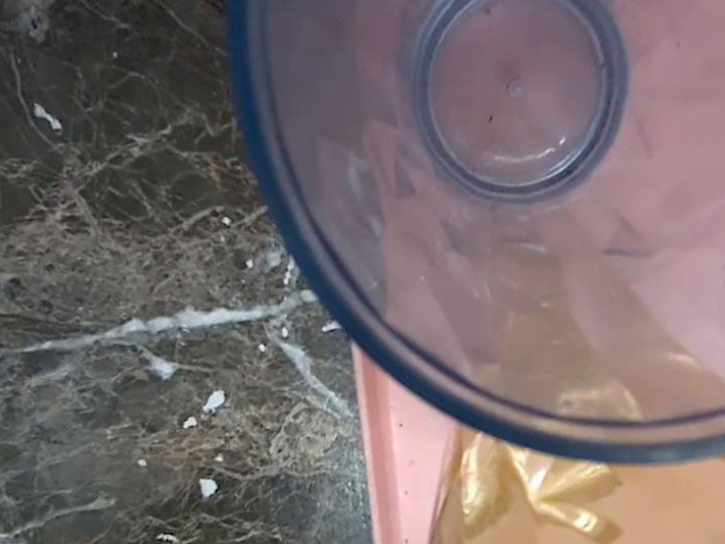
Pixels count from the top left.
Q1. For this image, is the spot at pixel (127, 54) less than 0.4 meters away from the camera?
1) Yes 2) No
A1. 1) Yes

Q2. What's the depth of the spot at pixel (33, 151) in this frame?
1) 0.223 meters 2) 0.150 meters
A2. 1) 0.223 meters

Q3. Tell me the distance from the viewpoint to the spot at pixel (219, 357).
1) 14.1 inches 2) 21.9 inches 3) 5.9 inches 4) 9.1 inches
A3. 4) 9.1 inches

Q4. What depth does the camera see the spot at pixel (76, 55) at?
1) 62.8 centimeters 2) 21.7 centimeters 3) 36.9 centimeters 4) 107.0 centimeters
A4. 2) 21.7 centimeters

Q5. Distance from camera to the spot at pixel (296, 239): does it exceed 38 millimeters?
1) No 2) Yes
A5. 2) Yes

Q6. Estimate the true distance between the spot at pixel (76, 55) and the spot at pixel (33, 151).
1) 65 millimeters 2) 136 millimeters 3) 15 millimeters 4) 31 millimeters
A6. 4) 31 millimeters

